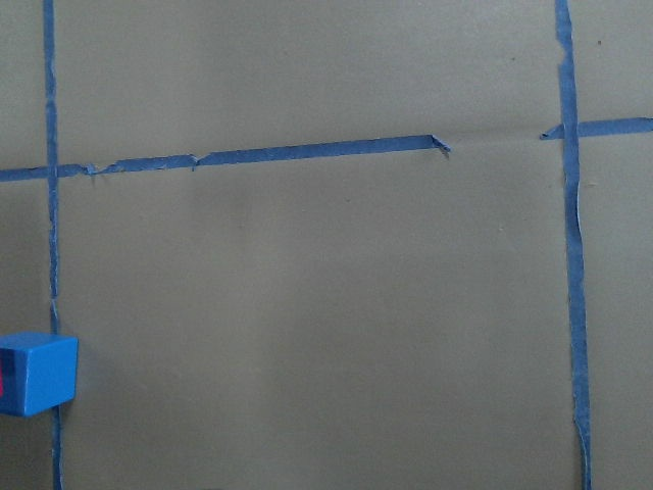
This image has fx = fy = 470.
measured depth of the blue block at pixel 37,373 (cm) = 33.9
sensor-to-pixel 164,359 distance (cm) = 36.6
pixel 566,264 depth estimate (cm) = 31.2
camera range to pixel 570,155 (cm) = 31.2
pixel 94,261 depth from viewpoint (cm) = 37.9
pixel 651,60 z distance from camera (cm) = 30.4
